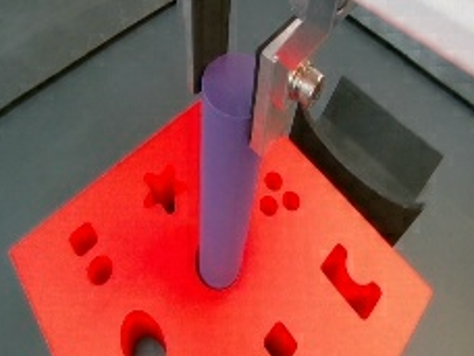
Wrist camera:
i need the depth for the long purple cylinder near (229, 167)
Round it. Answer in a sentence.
Relative to the camera, the long purple cylinder near (229, 167) sits at a depth of 16 cm.
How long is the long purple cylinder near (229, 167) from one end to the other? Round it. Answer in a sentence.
The true length of the long purple cylinder near (229, 167), not its pixel size, is 13 cm.
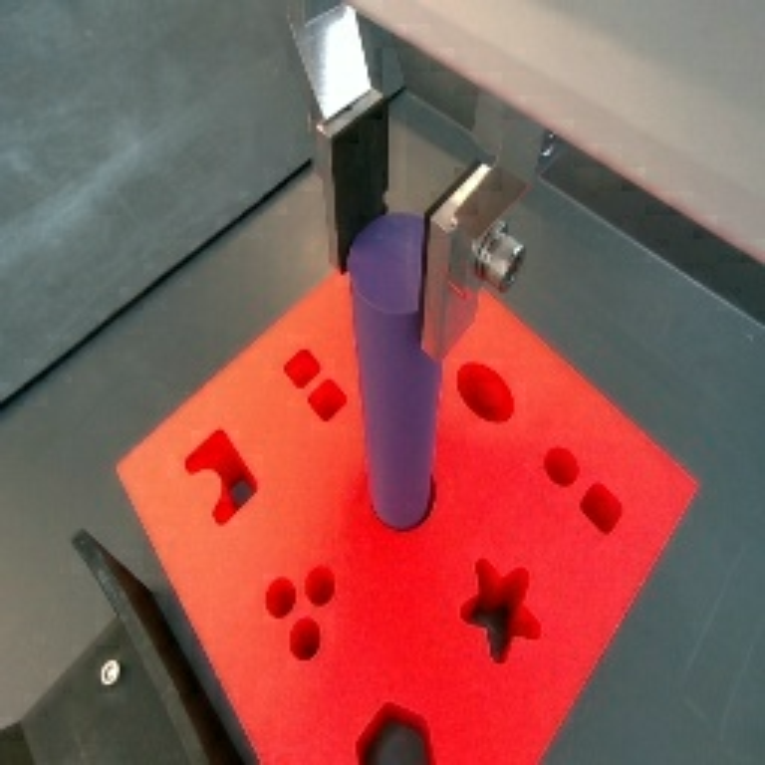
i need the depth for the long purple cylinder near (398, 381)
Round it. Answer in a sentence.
Relative to the camera, the long purple cylinder near (398, 381) sits at a depth of 16 cm.
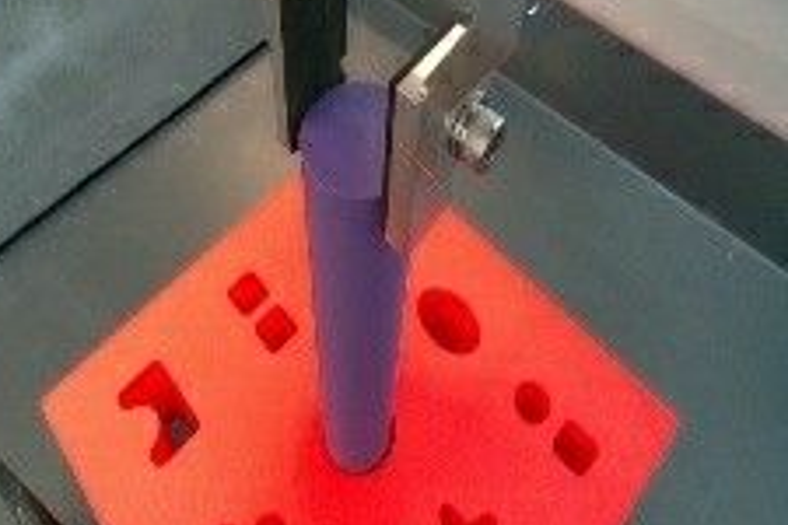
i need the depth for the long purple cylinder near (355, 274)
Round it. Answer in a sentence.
Relative to the camera, the long purple cylinder near (355, 274) sits at a depth of 16 cm.
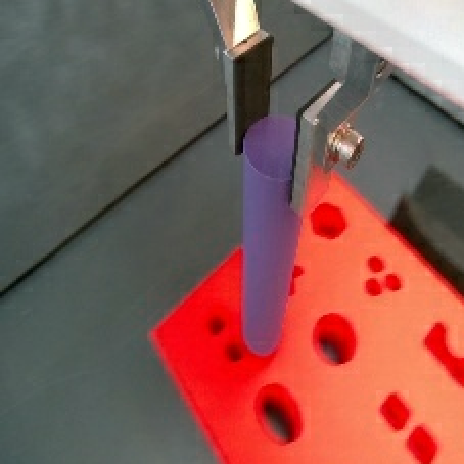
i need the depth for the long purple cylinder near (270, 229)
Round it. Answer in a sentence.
Relative to the camera, the long purple cylinder near (270, 229) sits at a depth of 17 cm.
